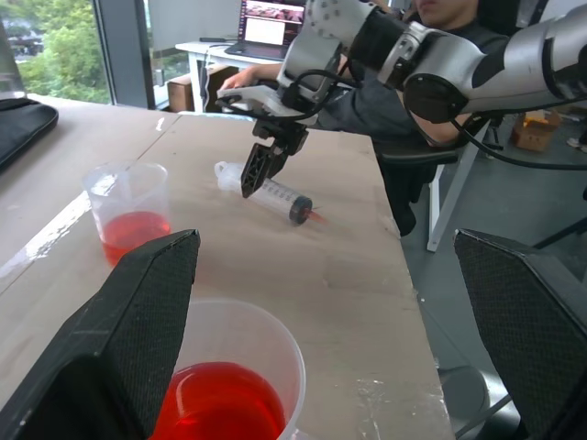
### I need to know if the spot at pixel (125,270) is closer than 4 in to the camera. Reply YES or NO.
YES.

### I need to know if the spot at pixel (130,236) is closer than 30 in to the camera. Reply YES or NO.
YES.

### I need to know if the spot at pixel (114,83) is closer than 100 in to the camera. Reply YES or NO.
YES.

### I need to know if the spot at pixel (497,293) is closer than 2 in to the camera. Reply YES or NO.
NO.

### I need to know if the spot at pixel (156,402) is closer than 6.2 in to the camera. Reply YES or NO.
YES.

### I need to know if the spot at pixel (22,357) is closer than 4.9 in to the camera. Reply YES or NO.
NO.

